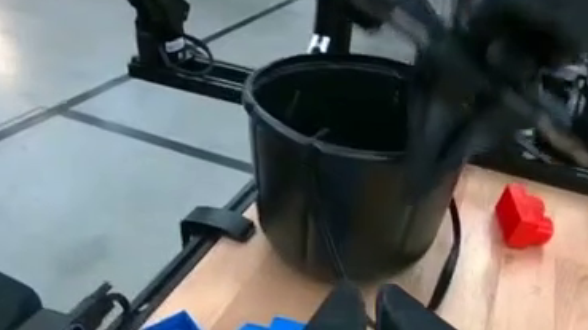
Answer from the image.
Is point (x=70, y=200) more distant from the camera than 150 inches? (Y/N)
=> N
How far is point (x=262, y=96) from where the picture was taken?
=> approx. 15.8 inches
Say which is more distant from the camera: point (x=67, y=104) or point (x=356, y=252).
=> point (x=67, y=104)
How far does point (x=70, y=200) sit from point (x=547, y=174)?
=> approx. 67.0 inches
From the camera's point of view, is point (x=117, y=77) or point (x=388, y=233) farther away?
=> point (x=117, y=77)
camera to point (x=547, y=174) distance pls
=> approx. 21.5 inches
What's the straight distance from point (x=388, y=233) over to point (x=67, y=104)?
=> approx. 96.4 inches
